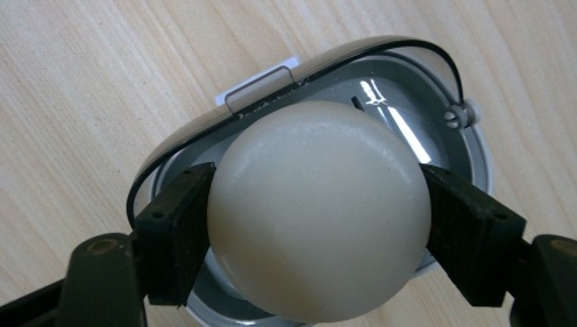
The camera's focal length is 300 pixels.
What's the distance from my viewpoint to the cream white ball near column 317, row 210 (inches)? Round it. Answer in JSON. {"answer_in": 3}
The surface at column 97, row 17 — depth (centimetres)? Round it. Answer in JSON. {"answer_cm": 14}
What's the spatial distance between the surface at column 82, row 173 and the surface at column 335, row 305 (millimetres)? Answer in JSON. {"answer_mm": 145}
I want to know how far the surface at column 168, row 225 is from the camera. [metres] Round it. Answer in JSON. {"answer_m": 0.06}
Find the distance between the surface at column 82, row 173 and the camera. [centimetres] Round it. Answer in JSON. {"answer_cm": 15}
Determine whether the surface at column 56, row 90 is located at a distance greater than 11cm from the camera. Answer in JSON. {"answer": true}
